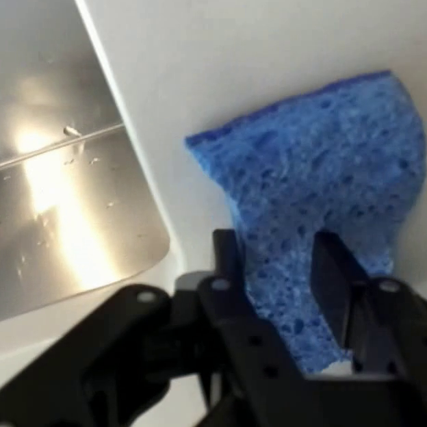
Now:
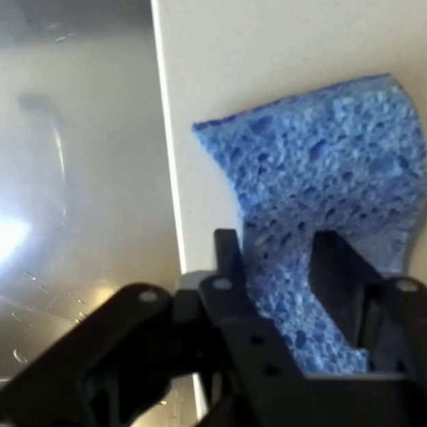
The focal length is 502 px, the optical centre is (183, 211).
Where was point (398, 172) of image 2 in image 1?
moved
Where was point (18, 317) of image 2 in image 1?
out of view
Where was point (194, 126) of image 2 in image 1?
moved
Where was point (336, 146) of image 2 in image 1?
moved
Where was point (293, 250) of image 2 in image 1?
moved
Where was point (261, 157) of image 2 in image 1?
moved
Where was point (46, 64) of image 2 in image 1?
out of view
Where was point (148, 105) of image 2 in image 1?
out of view
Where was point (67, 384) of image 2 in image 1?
on the gripper
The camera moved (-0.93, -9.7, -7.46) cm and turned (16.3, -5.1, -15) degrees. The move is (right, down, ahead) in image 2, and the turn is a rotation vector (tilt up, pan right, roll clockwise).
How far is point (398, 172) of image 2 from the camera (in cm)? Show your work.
Match in image 1: it moved, so can't triangulate
Depth by eye ≈ 16.1 cm
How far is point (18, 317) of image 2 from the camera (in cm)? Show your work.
Match in image 1: out of view, so can't triangulate
Depth by eye ≈ 40.1 cm
